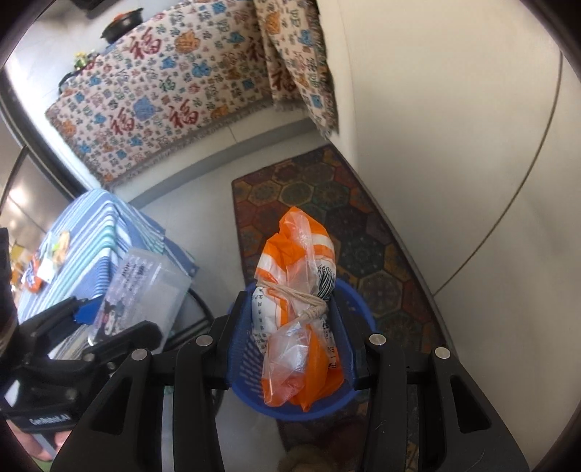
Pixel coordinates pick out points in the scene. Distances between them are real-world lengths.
How far is it from pixel column 253, row 329 over to pixel column 442, row 269?
Answer:
~39.6 centimetres
Work out whether pixel column 387, row 136 or pixel column 225, row 254 is the more distant one.
Answer:
pixel column 225, row 254
Depth reading at pixel column 442, row 269?
Answer:
~35.3 centimetres
What's the straight distance from pixel column 387, row 136 over to pixel column 225, row 254?
Answer:
~60.6 centimetres
what depth is pixel column 122, row 322 at
Answer:
~10.6 centimetres
